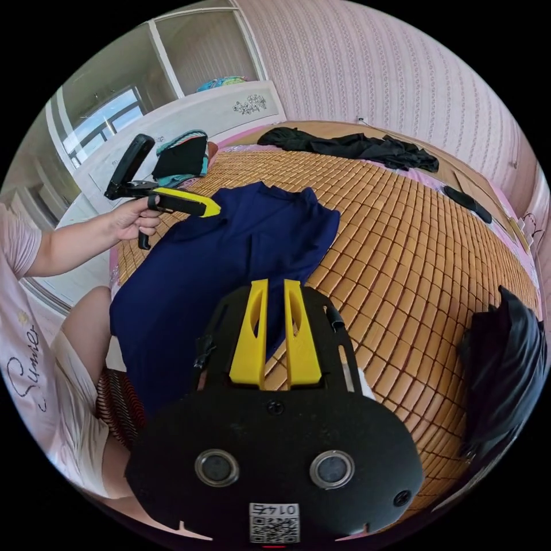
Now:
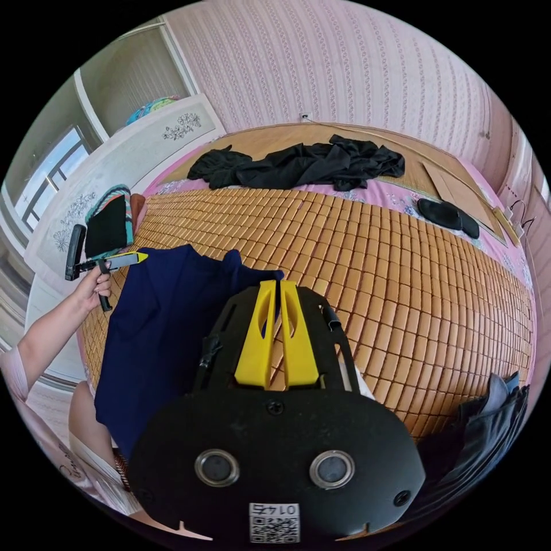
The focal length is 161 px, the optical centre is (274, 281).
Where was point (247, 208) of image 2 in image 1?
[320, 162]
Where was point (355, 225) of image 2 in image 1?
[399, 185]
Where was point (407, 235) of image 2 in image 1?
[435, 200]
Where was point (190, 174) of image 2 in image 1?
[261, 141]
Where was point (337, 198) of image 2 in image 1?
[387, 171]
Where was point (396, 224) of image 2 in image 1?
[427, 192]
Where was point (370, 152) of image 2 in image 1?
[413, 150]
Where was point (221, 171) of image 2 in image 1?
[294, 140]
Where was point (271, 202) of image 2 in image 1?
[339, 163]
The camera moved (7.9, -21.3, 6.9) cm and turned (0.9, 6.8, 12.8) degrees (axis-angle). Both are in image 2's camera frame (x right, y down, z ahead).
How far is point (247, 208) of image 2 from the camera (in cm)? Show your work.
In image 1: (320, 162)
Lens distortion: too large to triangulate
Estimated depth ≈ 38.5 cm
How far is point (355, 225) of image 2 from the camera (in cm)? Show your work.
In image 1: (399, 185)
Lens distortion: too large to triangulate
Estimated depth ≈ 28.5 cm
